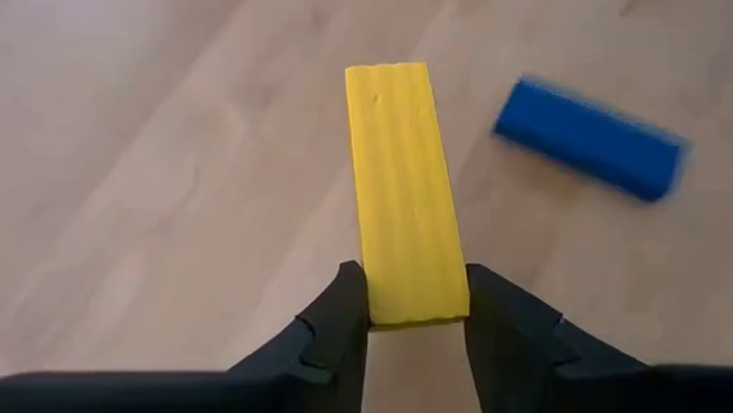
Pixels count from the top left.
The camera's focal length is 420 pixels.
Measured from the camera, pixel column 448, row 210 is 102 millimetres away.
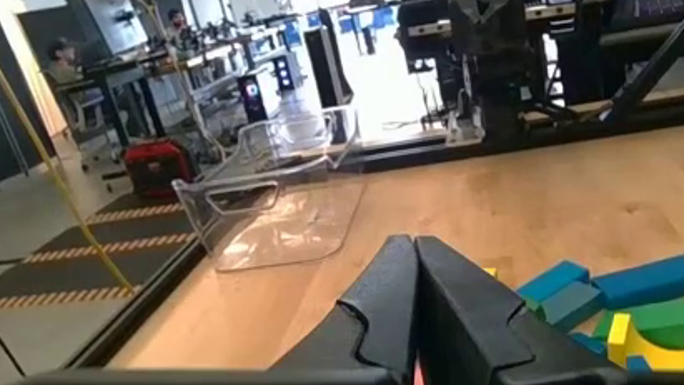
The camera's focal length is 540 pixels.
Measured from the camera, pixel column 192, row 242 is 639 millimetres away.
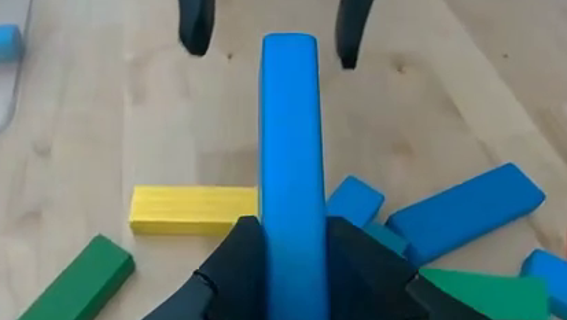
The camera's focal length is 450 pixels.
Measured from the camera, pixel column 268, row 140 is 106 millimetres away.
